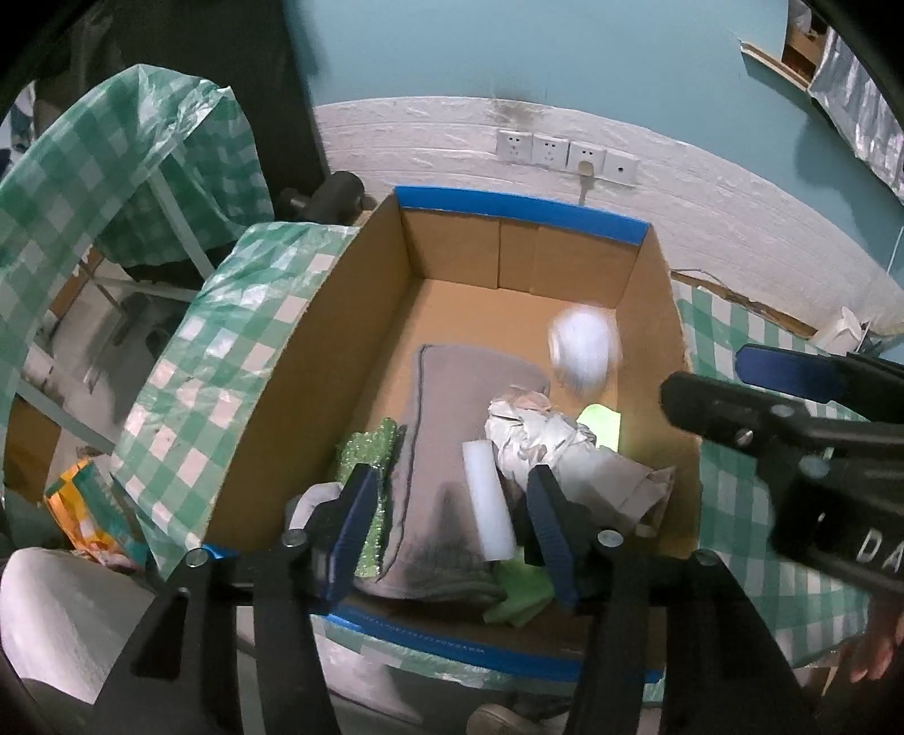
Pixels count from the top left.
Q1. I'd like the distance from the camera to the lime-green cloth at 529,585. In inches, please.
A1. Its depth is about 7.7in.

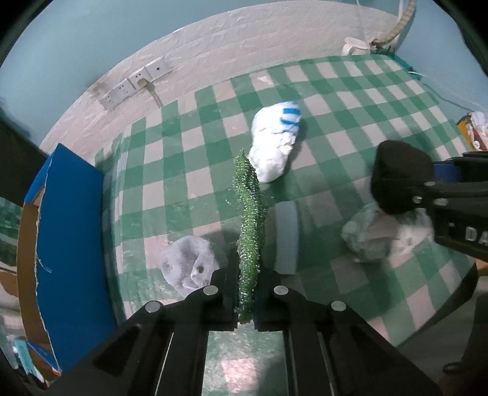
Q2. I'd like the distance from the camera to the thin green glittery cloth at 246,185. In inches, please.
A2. Its depth is about 4.5in.

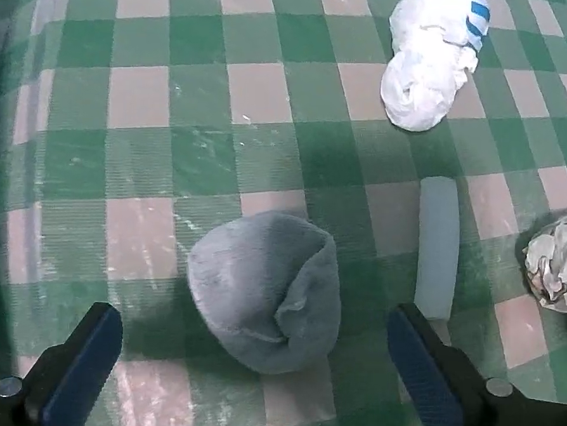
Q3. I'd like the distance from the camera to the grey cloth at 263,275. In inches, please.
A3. Its depth is about 4.8in.

